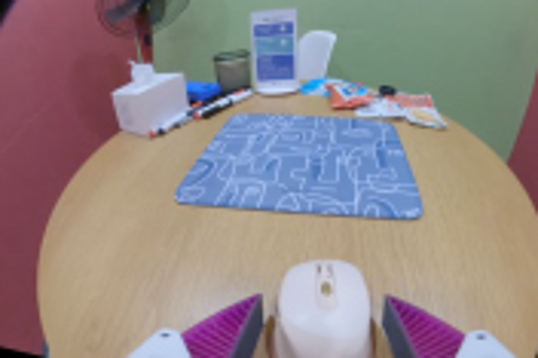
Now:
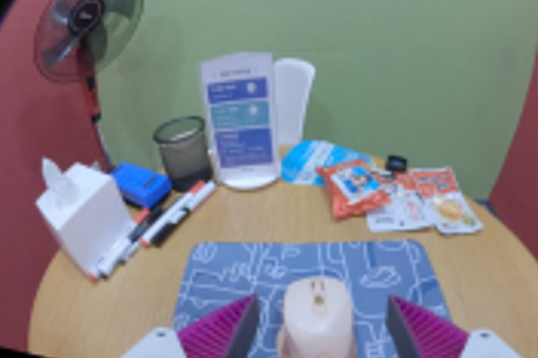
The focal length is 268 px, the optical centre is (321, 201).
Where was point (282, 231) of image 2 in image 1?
[294, 111]
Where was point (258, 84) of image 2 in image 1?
[287, 26]
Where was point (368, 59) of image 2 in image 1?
[386, 36]
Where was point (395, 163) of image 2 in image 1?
[386, 90]
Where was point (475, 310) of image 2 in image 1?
[429, 161]
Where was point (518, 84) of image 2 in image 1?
[526, 67]
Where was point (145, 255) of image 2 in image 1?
[195, 123]
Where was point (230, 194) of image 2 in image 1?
[262, 98]
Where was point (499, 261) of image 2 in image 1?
[460, 146]
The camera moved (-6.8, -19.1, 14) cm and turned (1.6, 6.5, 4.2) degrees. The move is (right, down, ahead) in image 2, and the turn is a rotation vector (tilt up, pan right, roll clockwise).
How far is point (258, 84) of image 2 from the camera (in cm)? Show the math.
Match in image 1: (287, 26)
Lens distortion: too large to triangulate
Depth ≈ 33.9 cm
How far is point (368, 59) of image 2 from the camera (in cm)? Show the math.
Match in image 1: (386, 36)
Lens distortion: too large to triangulate
Depth ≈ 101.6 cm
